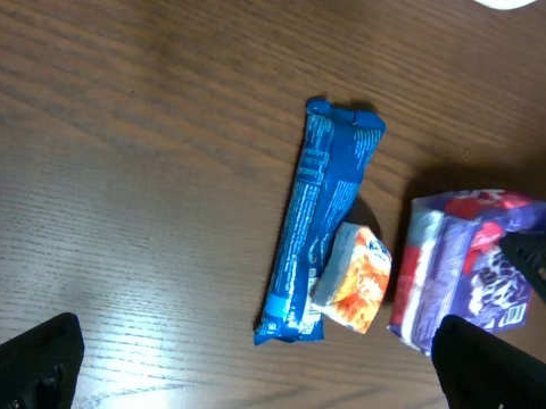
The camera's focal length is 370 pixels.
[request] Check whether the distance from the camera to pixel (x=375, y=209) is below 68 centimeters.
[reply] yes
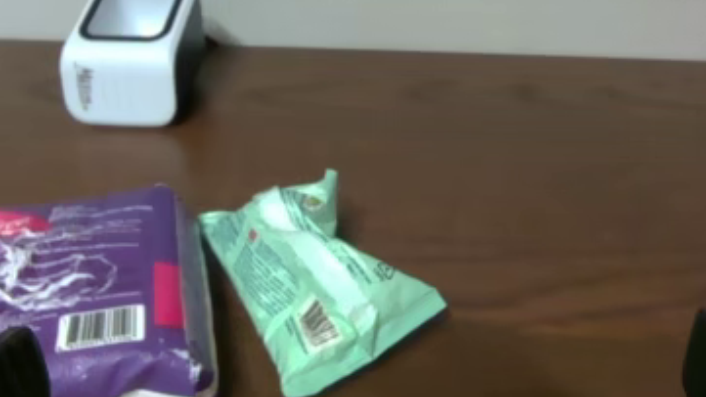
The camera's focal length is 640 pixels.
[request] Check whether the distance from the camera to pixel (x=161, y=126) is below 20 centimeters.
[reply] no
